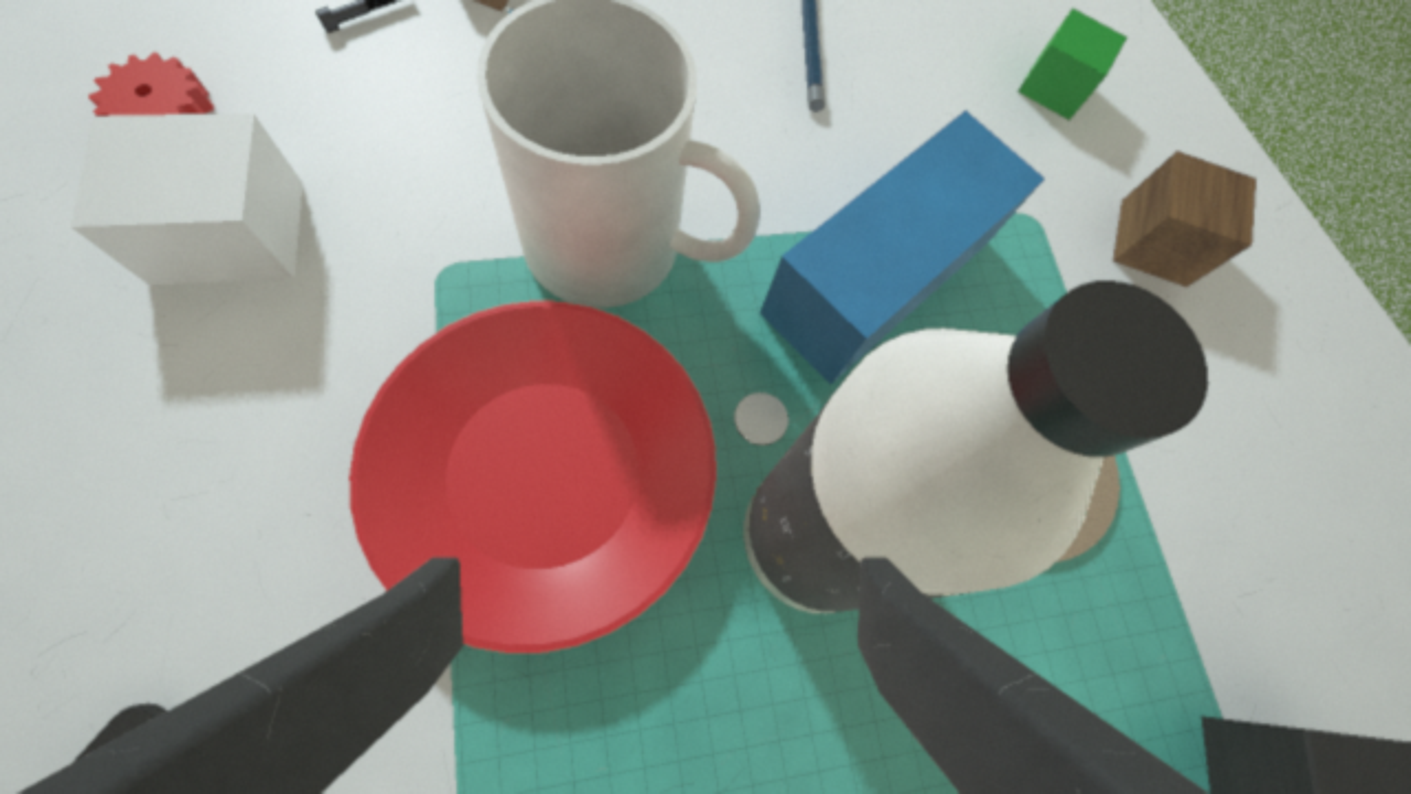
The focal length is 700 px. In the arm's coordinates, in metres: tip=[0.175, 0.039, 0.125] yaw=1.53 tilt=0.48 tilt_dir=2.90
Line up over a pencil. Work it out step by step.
Pencil: pixel (812, 56)
Going straight down, the gripper lands at: (645, 623)
Offset right in the image ~ 0.087 m
Offset up in the image ~ 0.315 m
Image right, in the arm's axes = (cos(yaw), sin(yaw)) = (cos(1.53), sin(1.53)) = (0.041, 0.999)
Image up, in the arm's axes = (-sin(yaw), cos(yaw)) = (-0.999, 0.041)
Move = offset right * image right + offset up * image up = 0.087 * (0.041, 0.999) + 0.315 * (-0.999, 0.041) = (-0.311, 0.100) m
New position = tip + move = (0.175, 0.039) + (-0.311, 0.100) = (-0.136, 0.139) m
Distance to move = sqrt((-0.311)**2 + 0.100**2) = 0.327 m
Lined up before the move (within 0.02 m)? 0.327 >= 0.02, so no
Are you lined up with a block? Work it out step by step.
Block: pixel (896, 243)
Going straight down, the gripper lands at: (645, 623)
Offset right in the image ~ 0.106 m
Offset up in the image ~ 0.159 m
Image right, in the arm's axes = (cos(yaw), sin(yaw)) = (cos(1.53), sin(1.53)) = (0.041, 0.999)
Image up, in the arm's axes = (-sin(yaw), cos(yaw)) = (-0.999, 0.041)
Move = offset right * image right + offset up * image up = 0.106 * (0.041, 0.999) + 0.159 * (-0.999, 0.041) = (-0.154, 0.112) m
New position = tip + move = (0.175, 0.039) + (-0.154, 0.112) = (0.021, 0.151) m
Distance to move = sqrt((-0.154)**2 + 0.112**2) = 0.190 m
Lined up (within 0.02 m)? 0.190 >= 0.02, so no
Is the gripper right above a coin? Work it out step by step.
Coin: pixel (761, 420)
Going straight down, the gripper lands at: (645, 623)
Offset right in the image ~ 0.052 m
Offset up in the image ~ 0.093 m
Image right, in the arm's axes = (cos(yaw), sin(yaw)) = (cos(1.53), sin(1.53)) = (0.041, 0.999)
Image up, in the arm's axes = (-sin(yaw), cos(yaw)) = (-0.999, 0.041)
Move = offset right * image right + offset up * image up = 0.052 * (0.041, 0.999) + 0.093 * (-0.999, 0.041) = (-0.091, 0.056) m
New position = tip + move = (0.175, 0.039) + (-0.091, 0.056) = (0.084, 0.095) m
Distance to move = sqrt((-0.091)**2 + 0.056**2) = 0.107 m
Lined up (within 0.02 m)? 0.107 >= 0.02, so no
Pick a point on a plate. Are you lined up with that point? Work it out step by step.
Plate: pixel (536, 470)
Going straight down, the gripper lands at: (645, 623)
Offset right in the image ~ -0.051 m
Offset up in the image ~ 0.065 m
Image right, in the arm's axes = (cos(yaw), sin(yaw)) = (cos(1.53), sin(1.53)) = (0.041, 0.999)
Image up, in the arm's axes = (-sin(yaw), cos(yaw)) = (-0.999, 0.041)
Move = offset right * image right + offset up * image up = -0.051 * (0.041, 0.999) + 0.065 * (-0.999, 0.041) = (-0.067, -0.048) m
New position = tip + move = (0.175, 0.039) + (-0.067, -0.048) = (0.108, -0.009) m
Distance to move = sqrt((-0.067)**2 + (-0.048)**2) = 0.082 m
Lined up (within 0.02 m)? 0.082 >= 0.02, so no
